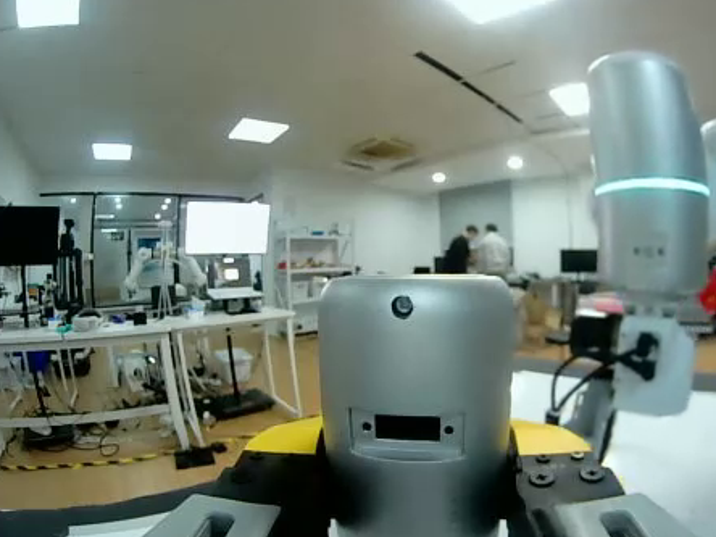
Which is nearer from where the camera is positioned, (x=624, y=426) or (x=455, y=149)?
(x=624, y=426)

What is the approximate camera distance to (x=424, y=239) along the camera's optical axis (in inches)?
246.80

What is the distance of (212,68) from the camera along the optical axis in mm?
2328

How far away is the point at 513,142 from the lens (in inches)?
147.02

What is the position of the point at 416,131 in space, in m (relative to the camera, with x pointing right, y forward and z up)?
(0.651, 3.797, 1.637)

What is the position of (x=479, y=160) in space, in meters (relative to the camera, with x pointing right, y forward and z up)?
(1.710, 4.538, 1.584)

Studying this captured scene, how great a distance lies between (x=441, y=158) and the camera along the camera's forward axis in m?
4.61

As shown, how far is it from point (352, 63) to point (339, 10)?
2.180 ft

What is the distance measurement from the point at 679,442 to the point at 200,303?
2206 millimetres

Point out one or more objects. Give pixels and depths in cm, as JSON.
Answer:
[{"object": "probe", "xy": [416, 358], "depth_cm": 7.0}]

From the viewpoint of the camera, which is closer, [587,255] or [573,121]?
[573,121]

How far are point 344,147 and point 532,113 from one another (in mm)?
2432

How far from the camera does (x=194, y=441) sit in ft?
5.74

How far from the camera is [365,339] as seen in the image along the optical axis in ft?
0.24

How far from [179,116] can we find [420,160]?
10.897ft

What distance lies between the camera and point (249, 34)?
6.402 ft

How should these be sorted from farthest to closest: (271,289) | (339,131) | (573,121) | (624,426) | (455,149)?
1. (271,289)
2. (455,149)
3. (339,131)
4. (573,121)
5. (624,426)

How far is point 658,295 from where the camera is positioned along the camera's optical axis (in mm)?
162
